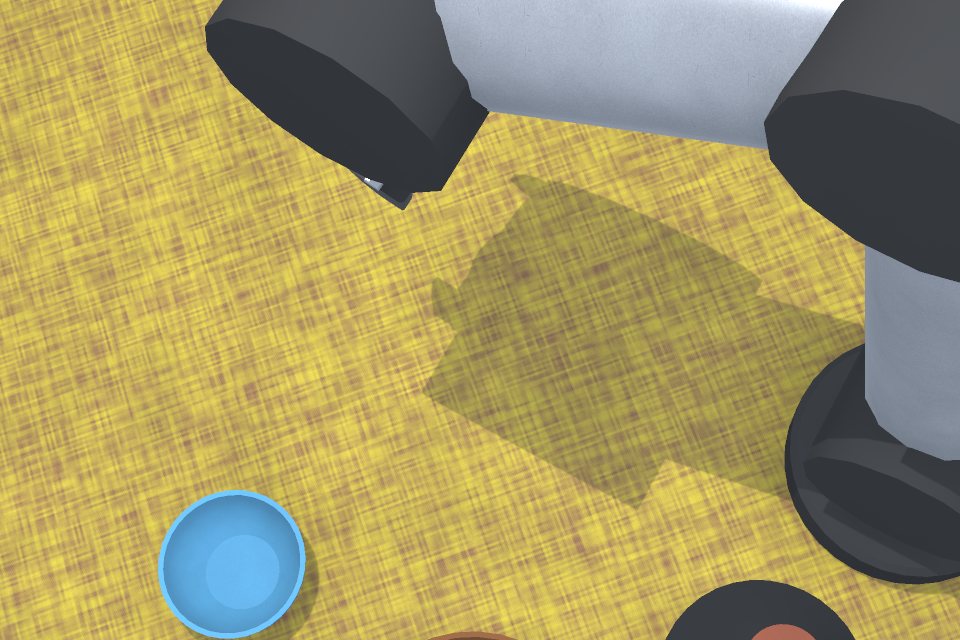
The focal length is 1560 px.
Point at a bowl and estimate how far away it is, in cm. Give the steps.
Location: (231, 564)
Edges: (158, 564), (304, 564)
Apparent size = 304 - 158 = 146 px
Physical size: about 8.3 cm
Depth = focal length * physical size / apparent size = 1560 * 8.3 / 146 = 88.7 cm
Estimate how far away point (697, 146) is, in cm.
98.2
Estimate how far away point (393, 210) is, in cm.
98.2
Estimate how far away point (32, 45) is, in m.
1.04
